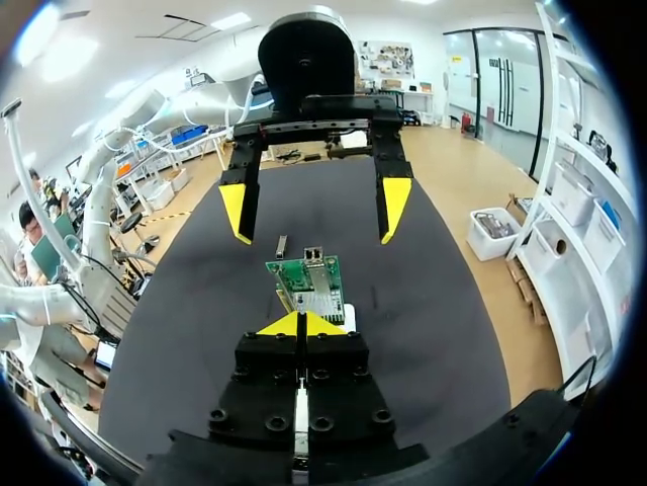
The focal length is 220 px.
[INFO] depth to pixel (484, 186): 166.4 cm.
[INFO] depth to pixel (290, 350): 7.2 cm.
[INFO] depth to pixel (260, 293): 34.6 cm.
